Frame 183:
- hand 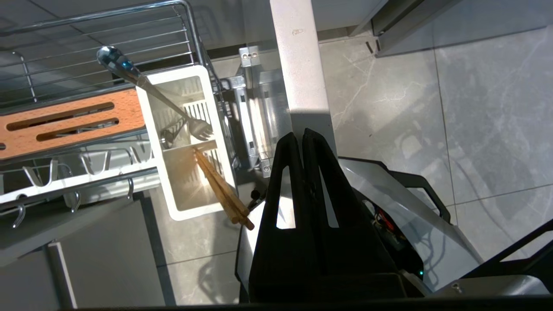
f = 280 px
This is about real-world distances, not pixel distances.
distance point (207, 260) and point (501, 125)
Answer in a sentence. The vector from point (207, 260) to point (501, 125) has a length of 113.1 cm.
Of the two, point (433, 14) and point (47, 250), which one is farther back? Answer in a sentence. Ranking point (433, 14) and point (47, 250) by depth, the farther comes out as point (433, 14).
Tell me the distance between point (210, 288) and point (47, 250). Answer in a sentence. The real-world distance between point (210, 288) and point (47, 250) is approximately 64.3 cm.
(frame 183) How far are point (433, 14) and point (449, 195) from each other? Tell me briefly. Straight-line distance, point (433, 14) to point (449, 195): 63.6 cm.
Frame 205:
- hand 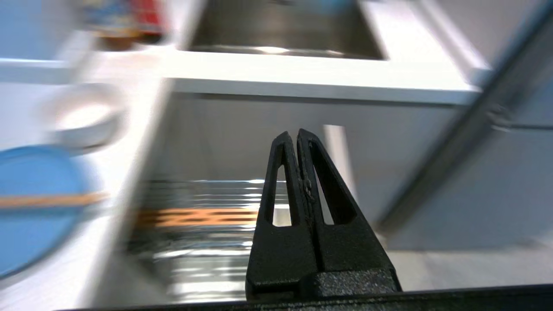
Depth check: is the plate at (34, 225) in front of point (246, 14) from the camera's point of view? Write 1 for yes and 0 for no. 1
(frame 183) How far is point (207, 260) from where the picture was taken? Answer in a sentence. Point (207, 260) has a depth from the camera of 96.8 cm.
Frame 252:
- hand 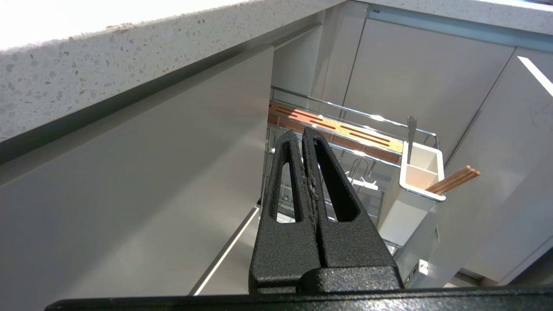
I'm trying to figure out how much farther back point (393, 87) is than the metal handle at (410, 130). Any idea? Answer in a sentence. Point (393, 87) is farther from the camera than the metal handle at (410, 130) by 11.2 cm.
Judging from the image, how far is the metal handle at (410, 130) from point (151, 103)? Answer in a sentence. The distance separating the metal handle at (410, 130) and point (151, 103) is roughly 53.7 cm.
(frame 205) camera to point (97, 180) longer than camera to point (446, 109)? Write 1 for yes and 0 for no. 0
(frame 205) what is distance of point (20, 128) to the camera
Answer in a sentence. Along the camera's viewing axis, point (20, 128) is 47.3 cm out.
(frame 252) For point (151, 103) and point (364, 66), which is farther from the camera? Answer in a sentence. Depth comparison of point (151, 103) and point (364, 66): the farther is point (364, 66).
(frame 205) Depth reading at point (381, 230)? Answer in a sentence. Measured from the camera, point (381, 230) is 121.1 cm away.
